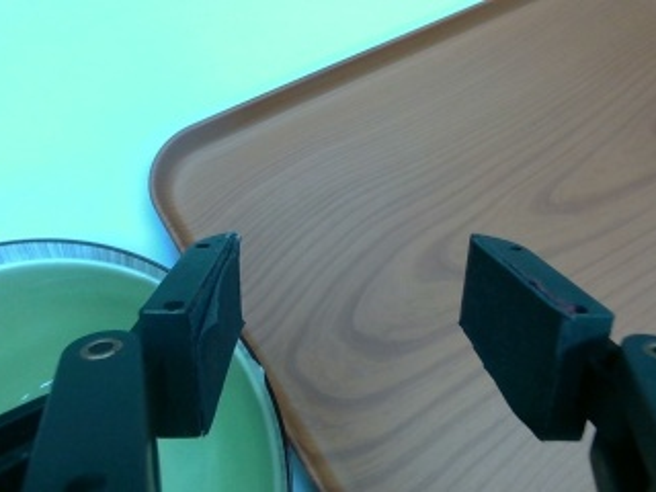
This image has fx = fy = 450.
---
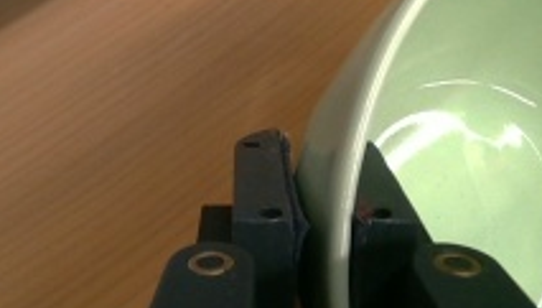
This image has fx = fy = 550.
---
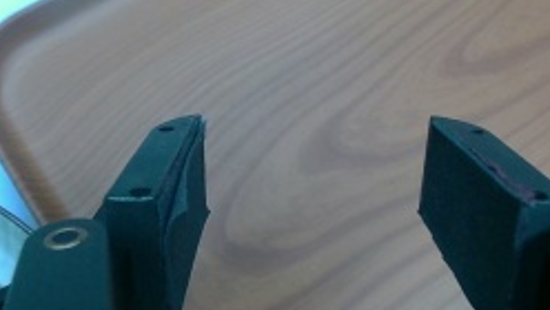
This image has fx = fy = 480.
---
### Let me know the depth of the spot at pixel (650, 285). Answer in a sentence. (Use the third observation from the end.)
The estimated depth of the spot at pixel (650, 285) from the camera is 22.3 cm.

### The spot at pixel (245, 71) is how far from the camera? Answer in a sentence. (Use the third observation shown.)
The distance between the camera and the spot at pixel (245, 71) comes out to 19.8 cm.

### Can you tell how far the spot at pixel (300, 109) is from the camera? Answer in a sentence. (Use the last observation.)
From the look of it, the spot at pixel (300, 109) is 19.4 cm from the camera.

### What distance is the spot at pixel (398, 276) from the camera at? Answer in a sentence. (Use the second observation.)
The spot at pixel (398, 276) sits 7.7 cm from the camera.

